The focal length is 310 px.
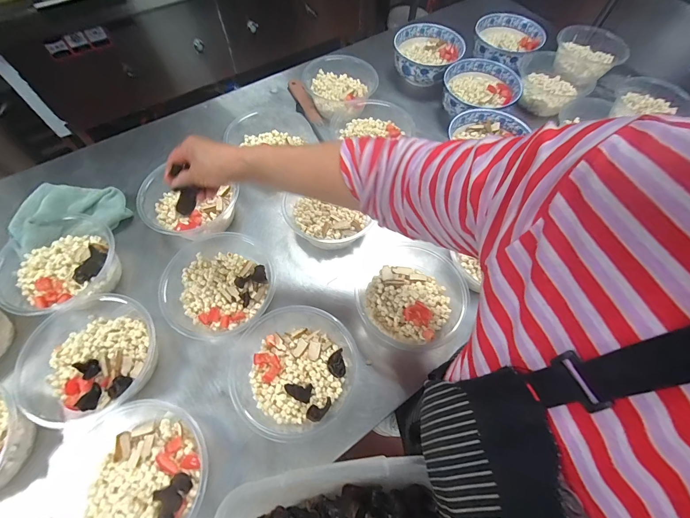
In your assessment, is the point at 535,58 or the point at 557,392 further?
the point at 535,58

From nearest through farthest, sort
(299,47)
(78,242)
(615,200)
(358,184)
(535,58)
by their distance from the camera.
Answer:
(615,200) < (358,184) < (78,242) < (535,58) < (299,47)

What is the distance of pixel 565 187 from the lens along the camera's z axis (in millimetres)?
189

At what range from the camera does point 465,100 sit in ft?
2.337

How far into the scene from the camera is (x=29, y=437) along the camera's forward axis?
41.0 centimetres

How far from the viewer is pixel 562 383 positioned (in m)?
0.183

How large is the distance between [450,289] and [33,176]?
32.86 inches

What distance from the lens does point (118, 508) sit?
1.171ft

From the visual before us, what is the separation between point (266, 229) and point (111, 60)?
1.085 meters

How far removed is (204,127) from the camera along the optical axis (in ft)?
2.425

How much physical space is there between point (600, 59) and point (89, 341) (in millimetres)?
1232

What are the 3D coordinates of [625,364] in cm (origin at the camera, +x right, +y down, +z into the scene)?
(14.3, 5.4, 16.0)

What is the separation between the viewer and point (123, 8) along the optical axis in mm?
1095

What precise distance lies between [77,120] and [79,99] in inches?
3.34

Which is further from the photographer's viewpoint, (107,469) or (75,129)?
(75,129)

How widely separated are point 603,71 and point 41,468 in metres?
1.366

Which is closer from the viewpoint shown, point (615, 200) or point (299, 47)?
point (615, 200)

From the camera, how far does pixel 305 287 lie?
549 mm

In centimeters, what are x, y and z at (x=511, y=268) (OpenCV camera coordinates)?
(11.5, 0.6, 21.6)

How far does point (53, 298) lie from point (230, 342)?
0.880ft

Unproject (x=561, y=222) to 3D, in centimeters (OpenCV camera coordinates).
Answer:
(13.1, -2.2, 19.0)

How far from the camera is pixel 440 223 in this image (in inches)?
11.62

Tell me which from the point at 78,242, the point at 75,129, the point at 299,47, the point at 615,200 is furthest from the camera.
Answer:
the point at 299,47
